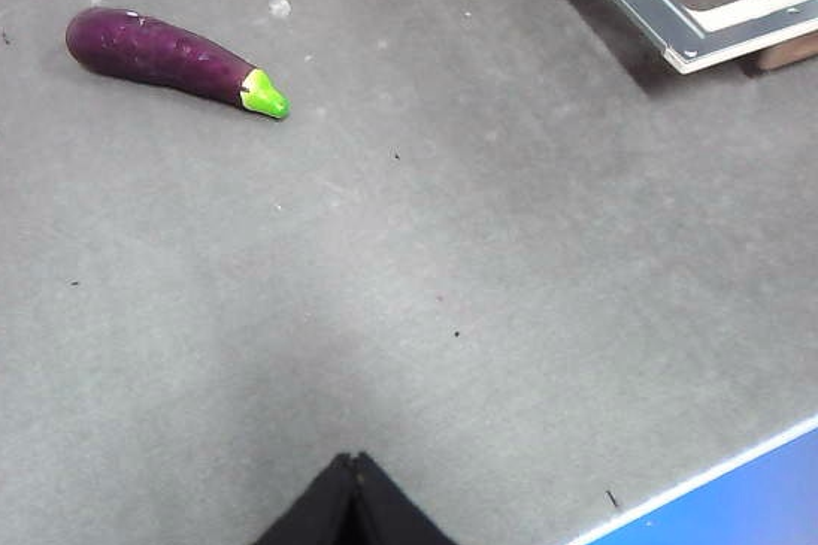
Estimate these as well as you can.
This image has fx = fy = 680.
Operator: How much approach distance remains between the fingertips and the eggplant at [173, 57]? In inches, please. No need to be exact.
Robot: 15
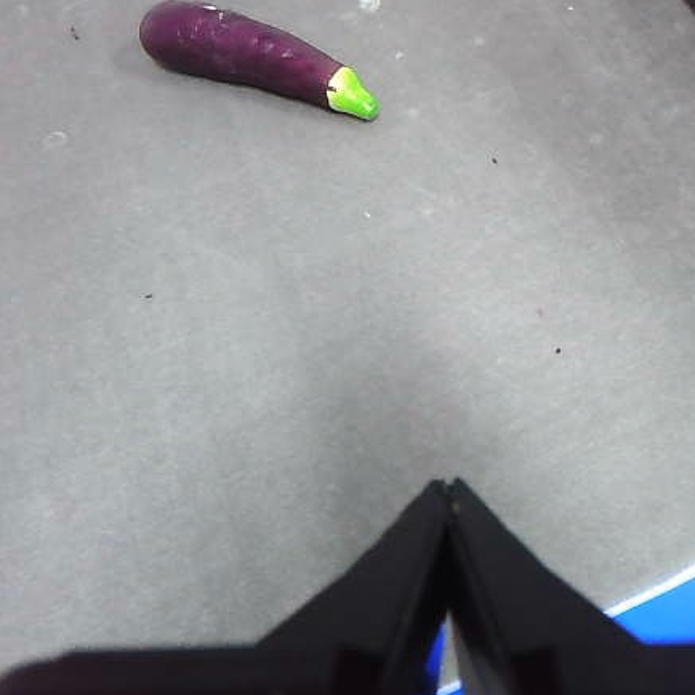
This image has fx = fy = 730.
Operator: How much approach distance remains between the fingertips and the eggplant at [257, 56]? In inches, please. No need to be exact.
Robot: 15
